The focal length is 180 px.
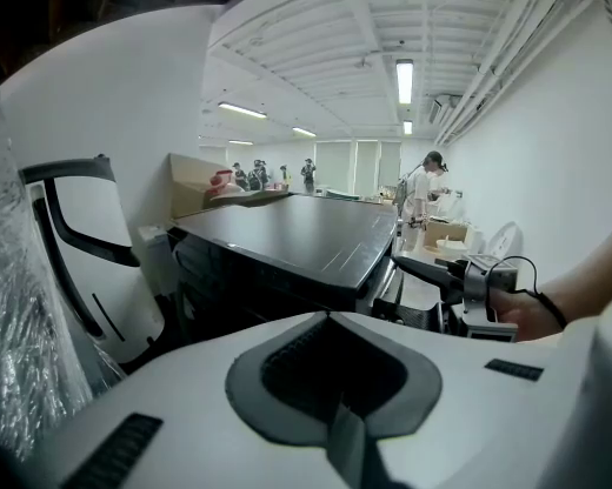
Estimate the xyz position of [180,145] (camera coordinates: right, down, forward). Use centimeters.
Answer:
(-94.6, -70.4, 107.3)

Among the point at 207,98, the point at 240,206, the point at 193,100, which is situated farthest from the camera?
the point at 207,98

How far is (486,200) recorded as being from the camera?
1.779m

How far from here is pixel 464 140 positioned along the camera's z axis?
8.466 ft

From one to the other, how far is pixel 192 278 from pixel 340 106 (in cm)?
447.8

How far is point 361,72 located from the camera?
6.098 feet

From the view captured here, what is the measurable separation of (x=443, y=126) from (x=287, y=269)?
15.634ft

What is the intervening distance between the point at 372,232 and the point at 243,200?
0.507 m

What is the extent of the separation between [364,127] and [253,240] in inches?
205.67

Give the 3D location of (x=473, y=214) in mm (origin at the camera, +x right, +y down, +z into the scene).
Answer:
(2815, -458, 2204)

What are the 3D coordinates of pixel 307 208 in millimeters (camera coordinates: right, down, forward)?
(4, -114, 556)

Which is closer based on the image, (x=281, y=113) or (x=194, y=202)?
(x=194, y=202)

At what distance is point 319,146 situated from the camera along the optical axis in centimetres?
469.8

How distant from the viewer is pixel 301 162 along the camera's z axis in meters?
4.811

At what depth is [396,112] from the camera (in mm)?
2766

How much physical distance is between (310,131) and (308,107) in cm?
103.6

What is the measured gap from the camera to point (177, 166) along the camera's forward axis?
104.0 centimetres

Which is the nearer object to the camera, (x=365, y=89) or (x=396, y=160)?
(x=365, y=89)

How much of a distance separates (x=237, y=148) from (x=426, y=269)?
6389 mm

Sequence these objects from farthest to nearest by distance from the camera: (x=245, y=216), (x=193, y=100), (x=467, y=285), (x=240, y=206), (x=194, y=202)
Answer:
(x=193, y=100), (x=194, y=202), (x=240, y=206), (x=245, y=216), (x=467, y=285)

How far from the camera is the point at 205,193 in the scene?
76.0 centimetres

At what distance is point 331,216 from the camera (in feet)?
1.517

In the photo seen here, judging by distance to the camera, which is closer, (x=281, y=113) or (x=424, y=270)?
(x=424, y=270)
